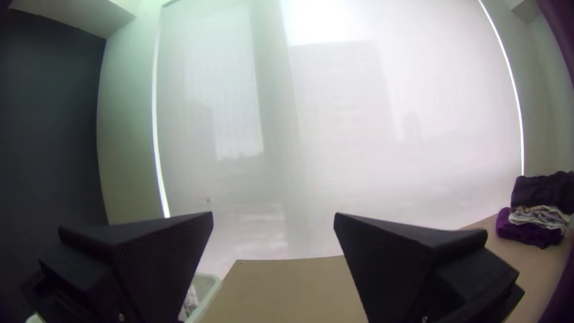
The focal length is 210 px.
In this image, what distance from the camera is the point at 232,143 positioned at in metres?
0.718

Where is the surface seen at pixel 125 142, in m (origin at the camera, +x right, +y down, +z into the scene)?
(-0.733, -0.114, 0.833)

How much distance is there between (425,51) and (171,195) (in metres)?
1.207

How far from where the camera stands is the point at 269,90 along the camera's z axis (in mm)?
679

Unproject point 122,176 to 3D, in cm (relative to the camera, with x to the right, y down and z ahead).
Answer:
(-77.4, 5.8, 85.7)

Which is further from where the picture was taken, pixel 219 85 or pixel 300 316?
pixel 219 85

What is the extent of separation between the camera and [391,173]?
62.9 centimetres

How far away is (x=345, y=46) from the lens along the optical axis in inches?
24.32

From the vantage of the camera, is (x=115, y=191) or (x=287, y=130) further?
(x=115, y=191)

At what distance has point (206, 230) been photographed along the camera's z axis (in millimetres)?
98

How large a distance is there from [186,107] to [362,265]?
0.814 m

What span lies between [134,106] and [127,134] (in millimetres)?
140

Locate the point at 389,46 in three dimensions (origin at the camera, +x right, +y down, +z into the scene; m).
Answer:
(0.437, -0.443, 0.587)

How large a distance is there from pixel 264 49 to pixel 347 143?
17.54 inches

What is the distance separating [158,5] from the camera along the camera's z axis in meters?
0.747

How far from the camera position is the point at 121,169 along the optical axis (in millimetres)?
855

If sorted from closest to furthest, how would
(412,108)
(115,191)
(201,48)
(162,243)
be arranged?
1. (162,243)
2. (412,108)
3. (201,48)
4. (115,191)

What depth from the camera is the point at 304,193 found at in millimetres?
689

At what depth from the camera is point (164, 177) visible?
2.587ft

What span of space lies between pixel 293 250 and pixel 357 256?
68.4 cm

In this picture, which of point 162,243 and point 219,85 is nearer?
point 162,243

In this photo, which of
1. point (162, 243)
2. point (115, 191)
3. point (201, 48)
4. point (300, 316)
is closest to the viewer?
point (162, 243)

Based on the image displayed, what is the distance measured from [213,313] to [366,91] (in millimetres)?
778
